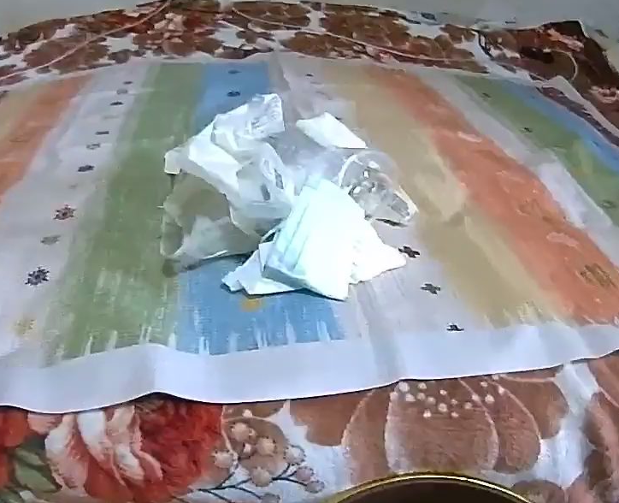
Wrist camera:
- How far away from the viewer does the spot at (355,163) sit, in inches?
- The spot at (355,163) sits about 19.5 in away.
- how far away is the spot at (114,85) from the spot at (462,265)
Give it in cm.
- They're about 73.5 cm apart.
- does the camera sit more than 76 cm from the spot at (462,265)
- no
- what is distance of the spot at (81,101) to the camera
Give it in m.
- Estimated at 0.830 m.
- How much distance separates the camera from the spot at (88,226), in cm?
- 48.8 cm, roughly.
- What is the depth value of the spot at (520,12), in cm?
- Approximately 132.9 cm.
